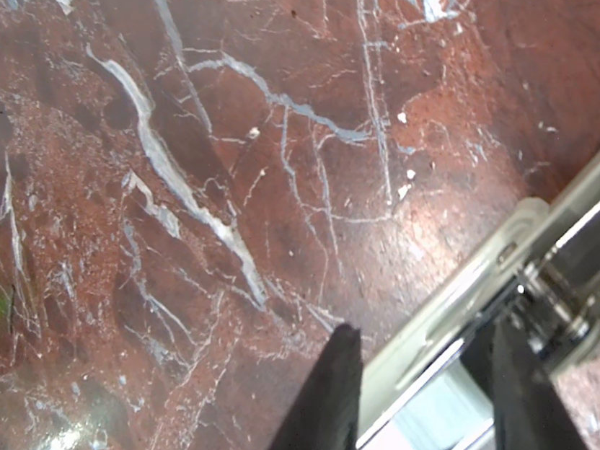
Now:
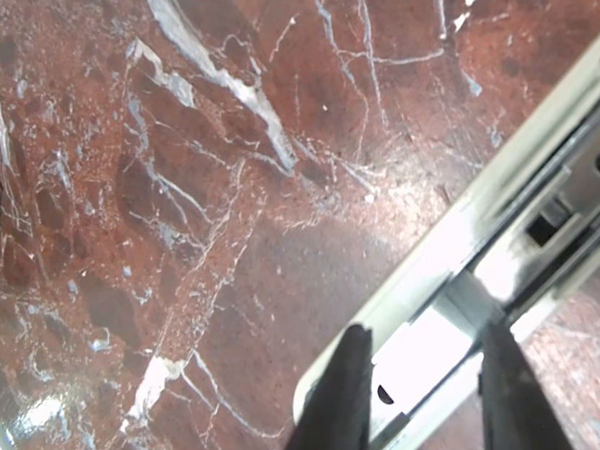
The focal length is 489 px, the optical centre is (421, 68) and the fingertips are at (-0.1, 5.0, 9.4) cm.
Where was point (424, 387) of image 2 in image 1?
out of view
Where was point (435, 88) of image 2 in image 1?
[383, 248]
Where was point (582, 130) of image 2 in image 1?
[483, 316]
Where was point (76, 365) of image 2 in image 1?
out of view
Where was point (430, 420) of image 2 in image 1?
out of view
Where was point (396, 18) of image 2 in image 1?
[350, 181]
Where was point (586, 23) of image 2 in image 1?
[508, 207]
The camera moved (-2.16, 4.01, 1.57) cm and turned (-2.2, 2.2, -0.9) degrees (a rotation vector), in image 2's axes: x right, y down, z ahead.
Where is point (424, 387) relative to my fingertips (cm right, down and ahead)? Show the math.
Same point in image 1: out of view, so can't triangulate
Depth ≈ 11.3 cm
Right of the camera ≈ 0.1 cm
Down from the camera ≈ 6.9 cm
Offset = (right, down, depth) - fingertips = (0.1, 6.9, 11.3) - (-0.1, 5.0, 9.4) = (0.2, 1.9, 1.9) cm
Between the fingers? no
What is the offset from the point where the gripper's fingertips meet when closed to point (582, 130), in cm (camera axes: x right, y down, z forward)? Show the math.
Same point in image 1: (483, 316)
Lens distortion: small, but non-square pixels can throw off triangulation
Depth ≈ 9.2 cm
Right of the camera = (x - centre x) · depth / focal length = (582 - 421) · 9.2 / 489 = 3.0 cm
Down from the camera = (y - centre y) · depth / focal length = (130 - 68) · 9.2 / 489 = 1.2 cm
Offset = (right, down, depth) - fingertips = (3.0, 1.2, 9.2) - (-0.1, 5.0, 9.4) = (3.1, -3.8, -0.2) cm
Between the fingers? no
